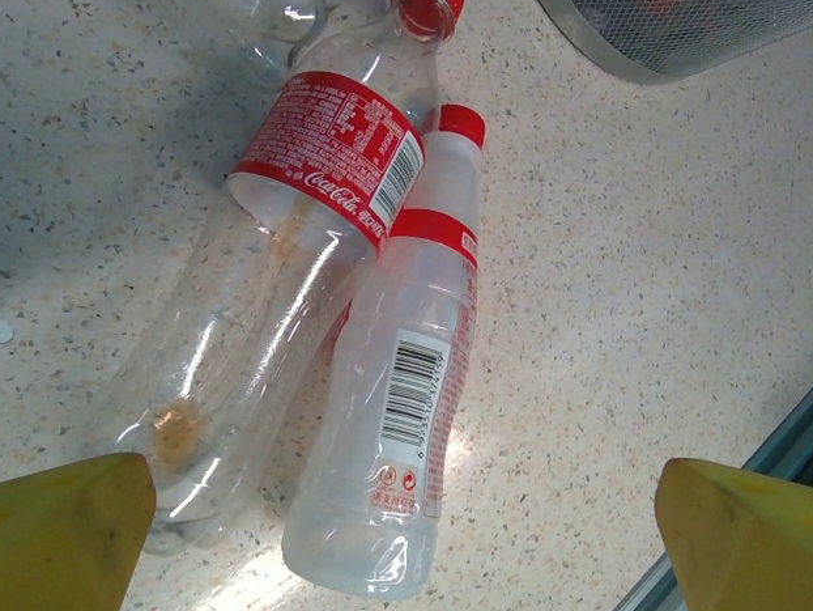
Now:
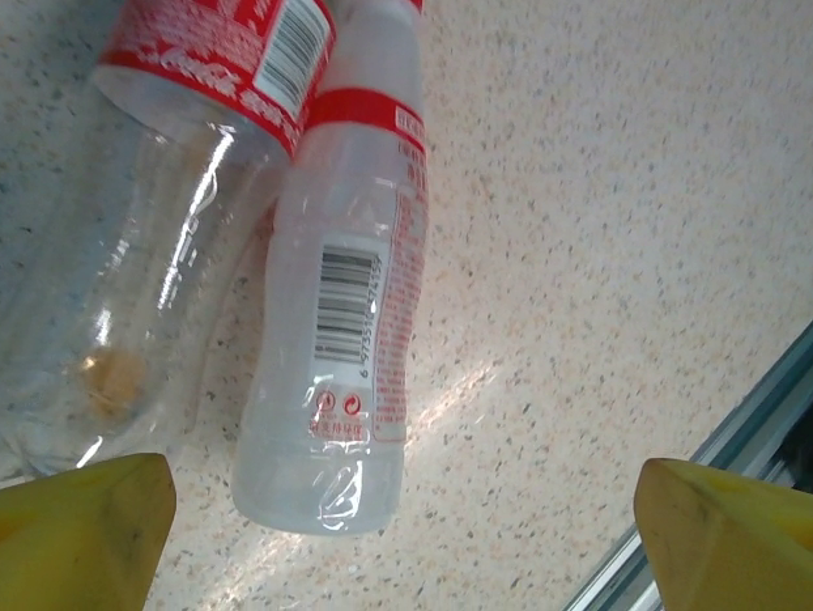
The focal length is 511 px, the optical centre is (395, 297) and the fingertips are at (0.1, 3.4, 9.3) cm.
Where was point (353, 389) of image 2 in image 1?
[411, 467]
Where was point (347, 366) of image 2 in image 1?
[407, 447]
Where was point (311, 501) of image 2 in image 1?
[367, 566]
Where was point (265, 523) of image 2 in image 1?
[318, 583]
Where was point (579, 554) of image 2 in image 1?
out of view
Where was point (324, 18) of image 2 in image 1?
[421, 156]
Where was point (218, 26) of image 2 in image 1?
[352, 159]
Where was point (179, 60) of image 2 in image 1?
[319, 181]
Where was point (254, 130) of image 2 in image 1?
[361, 239]
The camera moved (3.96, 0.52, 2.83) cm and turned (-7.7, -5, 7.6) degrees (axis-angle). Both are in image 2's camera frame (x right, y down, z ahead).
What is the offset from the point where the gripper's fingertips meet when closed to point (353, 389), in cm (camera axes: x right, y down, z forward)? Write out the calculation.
In image 1: (411, 467)
Lens distortion: small
Without the rotation = (411, 467) rotated by (7.7, 5, -7.6) degrees = (472, 388)
Parallax in x = 472 − 353 = 119 px
Pixels from centre = 472 − 395 = 77 px
Depth = (focal length × move right − pixels from centre × move ahead) ÷ parallax = (511 × 3.96 − 77 × 2.83) ÷ 119 = (2023.56 − 217.91) ÷ 119 = 1805.65 ÷ 119 = 15.2 cm
Right of the camera = (x − centre x) × depth ÷ focal length = (353 − 395) × 15.2 ÷ 511 = -1.2 cm
Down from the camera = (y − centre y) × depth ÷ focal length = (389 − 297) × 15.2 ÷ 511 = 2.7 cm
Offset = (right, down, depth) − fingertips = (-1.2, 2.7, 15.2) − (0.1, 3.4, 9.3) = (-1.3, -0.7, 5.9) cm
Is that point where the fingertips would close? no
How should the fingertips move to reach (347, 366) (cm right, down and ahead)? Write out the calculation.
In image 1: (407, 447)
Lens distortion: small
Without the rotation = (407, 447) rotated by (7.7, 5, -7.6) degrees = (466, 370)
Parallax in x = 466 − 347 = 119 px
Pixels from centre = 466 − 395 = 71 px
Depth = (focal length × move right − pixels from centre × move ahead) ÷ parallax = (511 × 3.96 − 71 × 2.83) ÷ 119 = (2023.56 − 200.93) ÷ 119 = 1822.63 ÷ 119 = 15.3 cm
Right of the camera = (x − centre x) × depth ÷ focal length = (347 − 395) × 15.3 ÷ 511 = -1.4 cm
Down from the camera = (y − centre y) × depth ÷ focal length = (366 − 297) × 15.3 ÷ 511 = 2.1 cm
Offset = (right, down, depth) − fingertips = (-1.4, 2.1, 15.3) − (0.1, 3.4, 9.3) = (-1.5, -1.3, 6.0) cm
Is that point where the fingertips would close? no
